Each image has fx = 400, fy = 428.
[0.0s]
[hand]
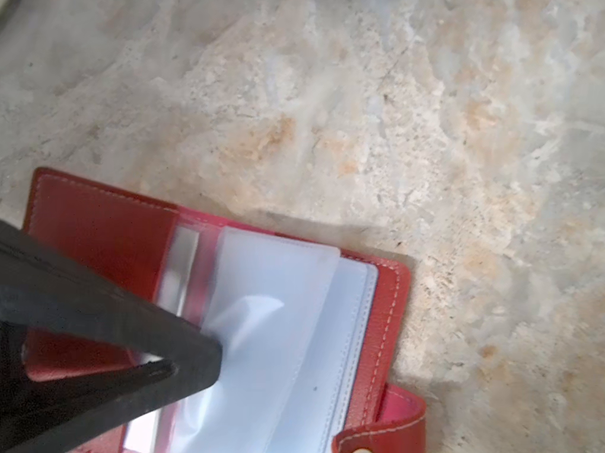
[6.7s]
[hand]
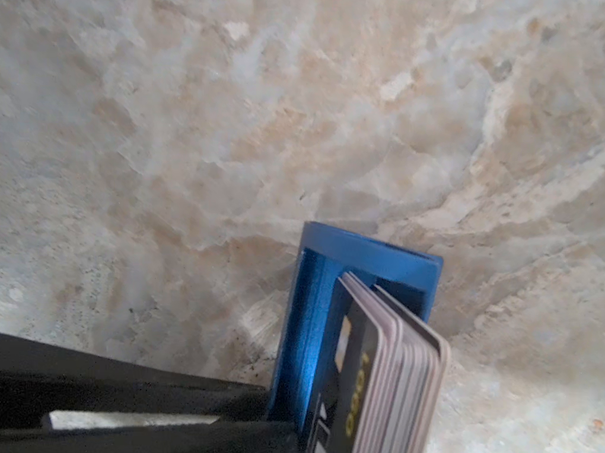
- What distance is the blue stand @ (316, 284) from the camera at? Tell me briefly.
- Maybe 12.2 cm.
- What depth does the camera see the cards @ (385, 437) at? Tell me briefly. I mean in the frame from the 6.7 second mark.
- Its depth is about 6.4 cm.
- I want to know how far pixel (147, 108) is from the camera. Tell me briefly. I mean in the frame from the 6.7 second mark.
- Around 15.8 cm.
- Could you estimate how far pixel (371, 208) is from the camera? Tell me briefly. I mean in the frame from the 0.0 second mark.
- It's 15.6 cm away.
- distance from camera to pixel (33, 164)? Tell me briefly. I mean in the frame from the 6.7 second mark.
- Pixel (33, 164) sits about 17.2 cm away.
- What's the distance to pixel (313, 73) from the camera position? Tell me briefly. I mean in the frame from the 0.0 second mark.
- I'd estimate 18.1 cm.
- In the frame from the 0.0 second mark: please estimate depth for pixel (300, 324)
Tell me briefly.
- 14.8 cm, roughly.
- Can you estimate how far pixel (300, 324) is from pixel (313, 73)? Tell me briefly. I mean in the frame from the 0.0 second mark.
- ~9.8 cm
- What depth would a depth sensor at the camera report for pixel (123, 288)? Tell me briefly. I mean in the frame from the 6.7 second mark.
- Its depth is about 16.0 cm.
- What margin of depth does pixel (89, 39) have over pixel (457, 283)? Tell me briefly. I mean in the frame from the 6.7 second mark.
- Around 4.4 cm deeper.
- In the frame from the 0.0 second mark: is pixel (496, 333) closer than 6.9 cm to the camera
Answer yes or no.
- No
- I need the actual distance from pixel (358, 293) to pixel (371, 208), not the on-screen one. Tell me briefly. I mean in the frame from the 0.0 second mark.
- The distance is about 3.2 cm.
